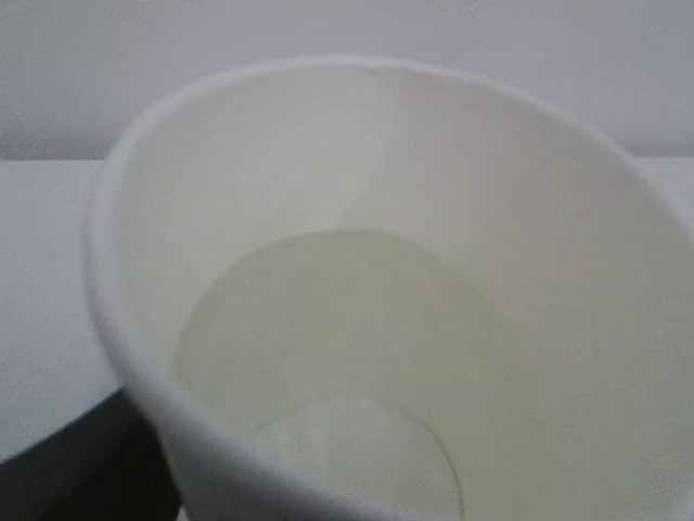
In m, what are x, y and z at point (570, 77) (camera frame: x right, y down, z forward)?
(0.133, -0.098, 0.320)

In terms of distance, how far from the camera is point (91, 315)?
17.6cm

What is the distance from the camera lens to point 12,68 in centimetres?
23.9

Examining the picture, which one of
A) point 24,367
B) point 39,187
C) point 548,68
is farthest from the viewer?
point 548,68

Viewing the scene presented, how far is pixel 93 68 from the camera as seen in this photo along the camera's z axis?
24.8 centimetres

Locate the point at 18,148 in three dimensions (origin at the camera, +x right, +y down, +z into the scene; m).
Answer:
(-0.160, -0.046, 0.262)

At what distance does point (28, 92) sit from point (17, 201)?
6.2 centimetres

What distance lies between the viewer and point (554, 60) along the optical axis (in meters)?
0.309

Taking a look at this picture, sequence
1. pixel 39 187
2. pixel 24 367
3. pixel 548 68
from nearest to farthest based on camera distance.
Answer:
pixel 24 367
pixel 39 187
pixel 548 68

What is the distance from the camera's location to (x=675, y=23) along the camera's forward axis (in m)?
0.310

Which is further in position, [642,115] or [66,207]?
[642,115]

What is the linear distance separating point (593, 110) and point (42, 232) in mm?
314

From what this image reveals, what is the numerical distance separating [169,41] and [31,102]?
70 millimetres

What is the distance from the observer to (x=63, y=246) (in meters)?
0.201

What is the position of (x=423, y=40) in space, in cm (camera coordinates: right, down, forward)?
(4.0, -10.6, 28.0)

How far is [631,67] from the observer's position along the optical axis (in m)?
0.325

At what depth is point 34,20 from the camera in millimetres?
228

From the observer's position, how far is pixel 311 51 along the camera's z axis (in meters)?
0.269

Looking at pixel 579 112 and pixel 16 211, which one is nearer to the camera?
pixel 16 211

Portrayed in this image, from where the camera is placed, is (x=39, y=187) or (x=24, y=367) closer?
(x=24, y=367)

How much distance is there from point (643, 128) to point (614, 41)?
0.254ft

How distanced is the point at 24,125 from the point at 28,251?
9.2 centimetres
